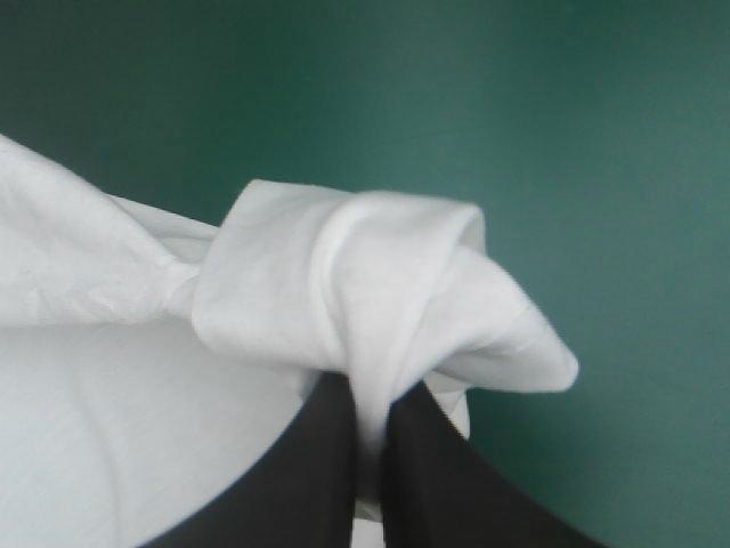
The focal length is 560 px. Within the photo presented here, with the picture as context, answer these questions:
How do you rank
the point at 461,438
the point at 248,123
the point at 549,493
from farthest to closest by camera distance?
the point at 248,123 → the point at 549,493 → the point at 461,438

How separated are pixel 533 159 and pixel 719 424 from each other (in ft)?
0.371

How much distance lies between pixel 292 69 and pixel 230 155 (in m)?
0.049

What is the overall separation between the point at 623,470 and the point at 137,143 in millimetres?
242

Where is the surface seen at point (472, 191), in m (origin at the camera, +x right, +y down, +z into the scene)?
(0.044, -0.023, 0.227)

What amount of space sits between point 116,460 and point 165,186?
0.116 m

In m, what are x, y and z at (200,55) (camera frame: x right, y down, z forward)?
(-0.079, -0.092, 0.273)

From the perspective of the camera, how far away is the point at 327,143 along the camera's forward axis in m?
0.246

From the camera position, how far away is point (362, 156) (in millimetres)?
241

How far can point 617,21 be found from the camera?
0.234 metres

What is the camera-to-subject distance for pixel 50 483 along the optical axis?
226 millimetres

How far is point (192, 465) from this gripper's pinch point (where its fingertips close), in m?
0.131

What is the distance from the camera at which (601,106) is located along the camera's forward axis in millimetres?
226

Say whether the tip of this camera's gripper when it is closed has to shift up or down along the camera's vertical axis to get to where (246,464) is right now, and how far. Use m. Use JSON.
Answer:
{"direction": "down", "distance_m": 0.052}

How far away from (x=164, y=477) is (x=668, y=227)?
0.213m

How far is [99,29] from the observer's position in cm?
29.1

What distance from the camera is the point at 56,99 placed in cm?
28.3

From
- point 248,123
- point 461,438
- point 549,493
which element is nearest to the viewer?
point 461,438

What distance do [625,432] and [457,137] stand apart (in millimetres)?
127

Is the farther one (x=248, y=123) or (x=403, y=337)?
(x=248, y=123)

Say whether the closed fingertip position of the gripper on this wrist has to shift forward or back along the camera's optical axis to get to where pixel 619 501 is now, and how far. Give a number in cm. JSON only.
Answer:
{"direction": "forward", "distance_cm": 6.9}

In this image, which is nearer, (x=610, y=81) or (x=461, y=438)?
(x=461, y=438)

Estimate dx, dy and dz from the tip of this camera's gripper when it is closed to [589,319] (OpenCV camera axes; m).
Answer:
(0.081, -0.006, 0.085)

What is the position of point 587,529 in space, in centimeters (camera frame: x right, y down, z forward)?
(7.5, 9.5, 19.2)

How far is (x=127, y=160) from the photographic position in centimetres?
26.4

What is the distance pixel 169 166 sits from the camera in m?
0.258
